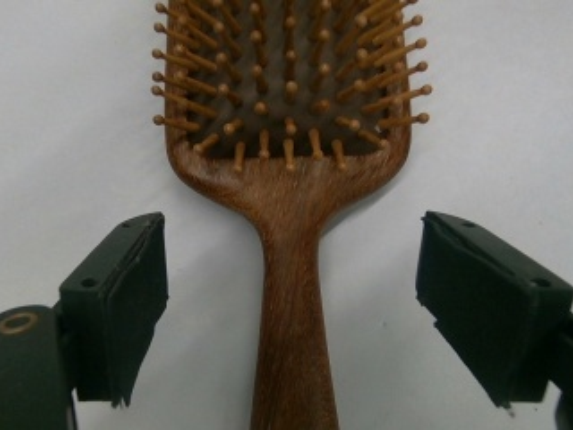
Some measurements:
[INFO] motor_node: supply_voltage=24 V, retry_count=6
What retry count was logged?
The logged retry count was 6.

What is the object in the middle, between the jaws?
A paddle hairbrush

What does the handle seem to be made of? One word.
Wood

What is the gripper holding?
Nothing, its jaws are open

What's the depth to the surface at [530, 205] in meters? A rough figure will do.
In camera coordinates, the surface at [530, 205] has a depth of 0.15 metres.

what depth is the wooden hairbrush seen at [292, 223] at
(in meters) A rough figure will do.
From the lens, the wooden hairbrush seen at [292, 223] is about 0.13 metres away.

